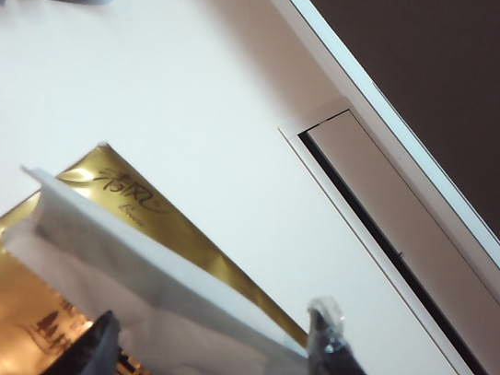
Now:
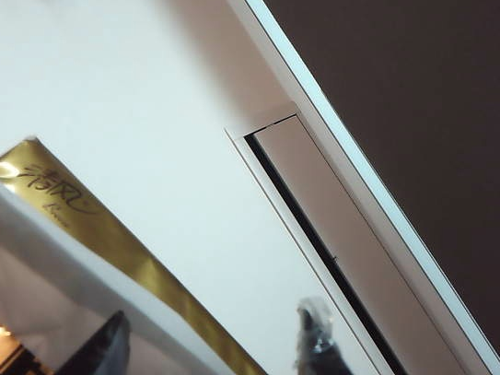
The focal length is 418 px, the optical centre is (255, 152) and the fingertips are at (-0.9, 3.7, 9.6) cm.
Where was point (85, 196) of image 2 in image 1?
[155, 197]
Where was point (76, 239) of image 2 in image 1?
[151, 237]
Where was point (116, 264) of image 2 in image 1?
[190, 259]
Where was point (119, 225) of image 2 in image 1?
[188, 223]
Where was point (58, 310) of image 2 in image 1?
[141, 303]
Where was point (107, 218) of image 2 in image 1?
[177, 217]
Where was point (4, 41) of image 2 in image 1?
[68, 58]
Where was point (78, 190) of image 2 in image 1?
[149, 191]
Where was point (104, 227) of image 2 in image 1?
[175, 225]
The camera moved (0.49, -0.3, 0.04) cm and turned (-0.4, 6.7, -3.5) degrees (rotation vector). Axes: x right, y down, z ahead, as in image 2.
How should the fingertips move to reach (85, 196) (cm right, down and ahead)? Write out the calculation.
In image 1: (155, 197)
Lens distortion: small
With the camera's turn undone = (155, 197) rotated by (0.4, -6.7, 3.5) degrees = (99, 188)
Shift in x = 99 - 85 = 14 px
Pixels from centre = 99 - 255 = -156 px
Depth = (focal length * move right - pixels from centre * move ahead) / shift = (418 * 0.49 - (-156) * 0.04) / 14 = (204.82 - (-6.24)) / 14 = 211.06 / 14 = 15.1 cm
Right of the camera = (x - centre x) * depth / focal length = (85 - 255) * 15.1 / 418 = -6.1 cm
Down from the camera = (y - centre y) * depth / focal length = (196 - 152) * 15.1 / 418 = 1.6 cm
Offset = (right, down, depth) - fingertips = (-6.1, 1.6, 15.1) - (-0.9, 3.7, 9.6) = (-5.2, -2.1, 5.5) cm
If I closed now, would that point be between the fingertips? no
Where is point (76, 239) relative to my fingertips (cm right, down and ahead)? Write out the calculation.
In image 1: (151, 237)
Lens distortion: small
With the camera's turn undone = (151, 237) rotated by (0.4, -6.7, 3.5) degrees = (92, 229)
Shift in x = 92 - 76 = 16 px
Pixels from centre = 92 - 255 = -163 px
Depth = (focal length * move right - pixels from centre * move ahead) / shift = (418 * 0.49 - (-163) * 0.04) / 16 = (204.82 - (-6.52)) / 16 = 211.34 / 16 = 13.2 cm
Right of the camera = (x - centre x) * depth / focal length = (76 - 255) * 13.2 / 418 = -5.7 cm
Down from the camera = (y - centre y) * depth / focal length = (239 - 152) * 13.2 / 418 = 2.7 cm
Offset = (right, down, depth) - fingertips = (-5.7, 2.7, 13.2) - (-0.9, 3.7, 9.6) = (-4.8, -1.0, 3.6) cm
If I closed now, would that point be between the fingertips? no
